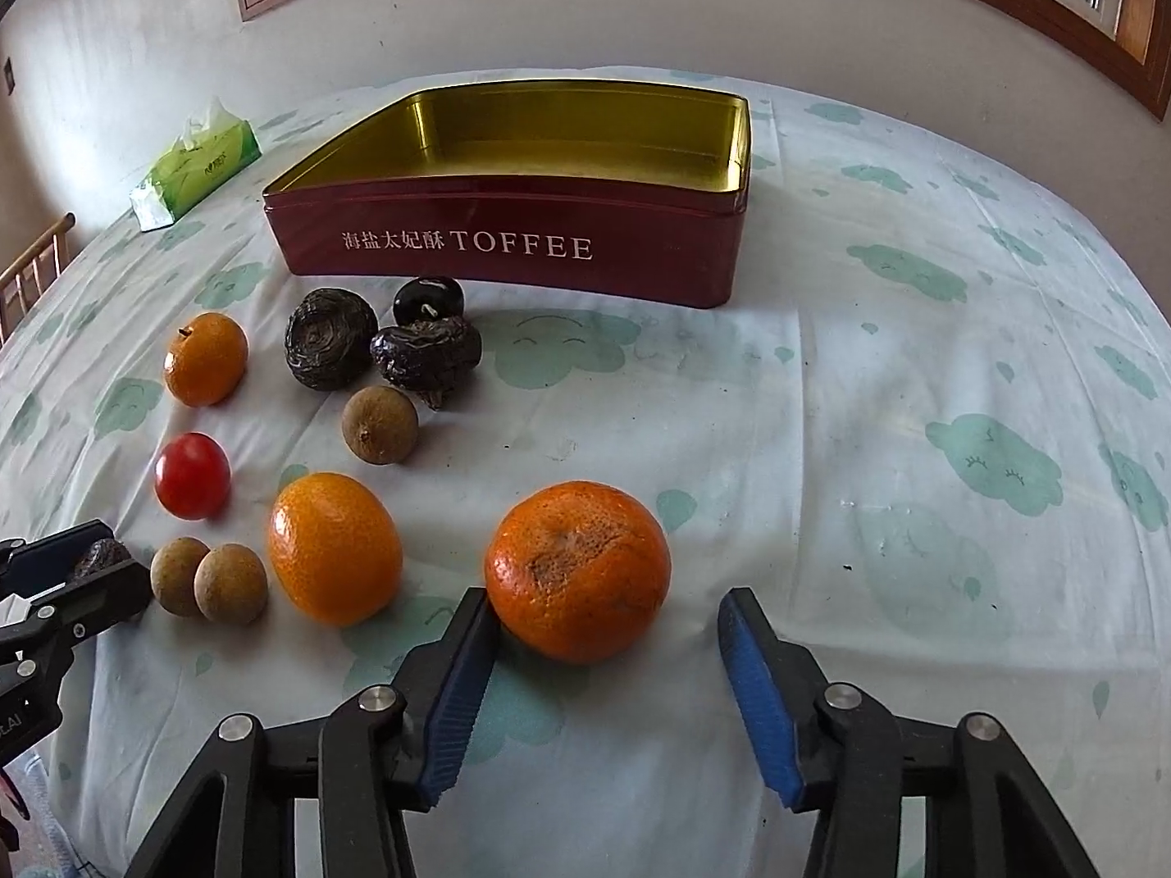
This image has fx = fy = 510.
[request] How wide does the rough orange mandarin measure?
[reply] 3.9 cm
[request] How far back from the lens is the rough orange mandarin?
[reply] 10.0 cm
